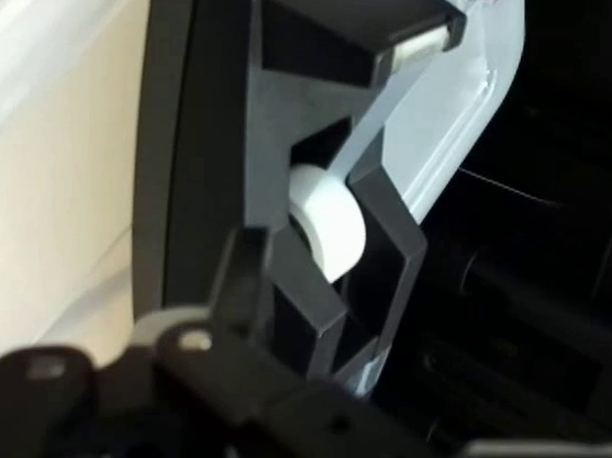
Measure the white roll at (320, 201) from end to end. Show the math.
True size ~ 3.4 cm
Edge pixels: (301, 165), (353, 265)
Size in the image = sqrt((353 - 301)**2 + (265 - 165)**2) = 113 px
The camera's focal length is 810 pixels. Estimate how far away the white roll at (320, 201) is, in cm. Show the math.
Distance from the camera = focal length * true size / size in the image = 810 * 3.4 / 113 = 24.4 cm
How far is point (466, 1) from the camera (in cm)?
37.9
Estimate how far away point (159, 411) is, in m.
0.110
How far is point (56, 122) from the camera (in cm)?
20.2
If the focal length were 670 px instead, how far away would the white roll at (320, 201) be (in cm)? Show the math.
Distance from the camera = focal length * true size / size in the image = 670 * 3.4 / 113 = 20.2 cm
